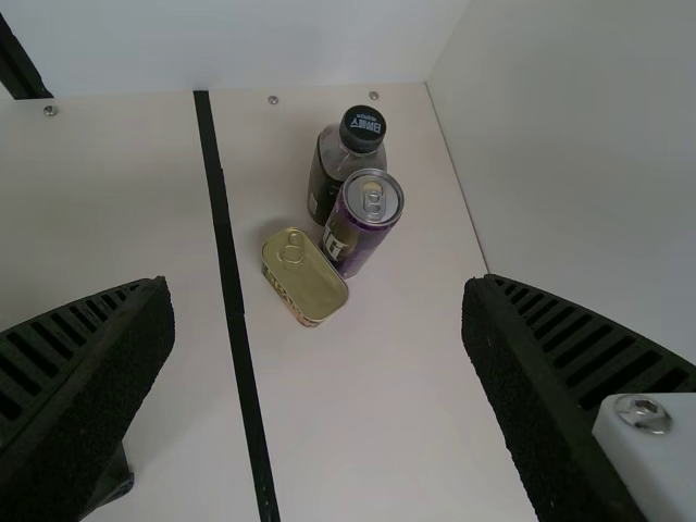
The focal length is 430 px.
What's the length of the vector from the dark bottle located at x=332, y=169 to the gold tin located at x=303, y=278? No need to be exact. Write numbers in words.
one hundred fourteen millimetres
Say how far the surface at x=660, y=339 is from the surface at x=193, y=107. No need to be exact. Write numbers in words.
five hundred forty-six millimetres
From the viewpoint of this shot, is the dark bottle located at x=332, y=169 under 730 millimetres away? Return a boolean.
true
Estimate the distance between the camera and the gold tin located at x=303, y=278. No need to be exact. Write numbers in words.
four hundred thirty-five millimetres
